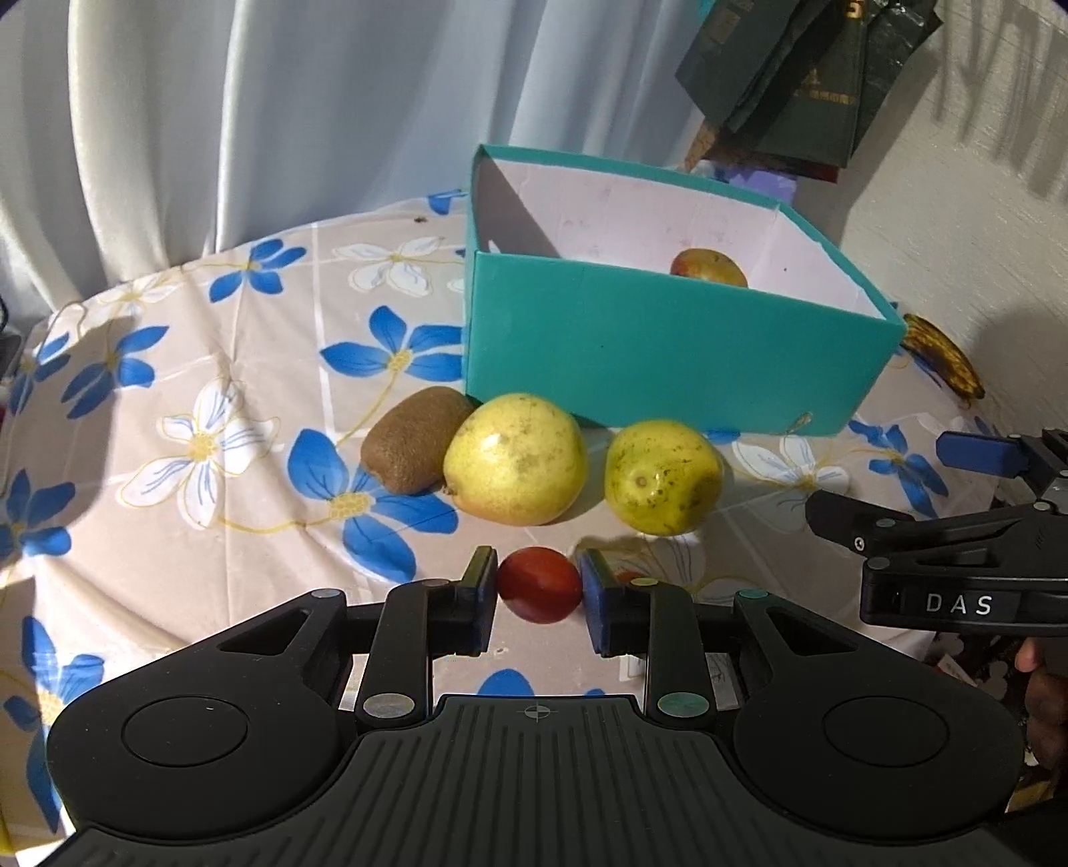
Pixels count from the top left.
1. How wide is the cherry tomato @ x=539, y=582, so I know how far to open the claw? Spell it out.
One inch.
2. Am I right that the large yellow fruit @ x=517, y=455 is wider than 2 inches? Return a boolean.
True
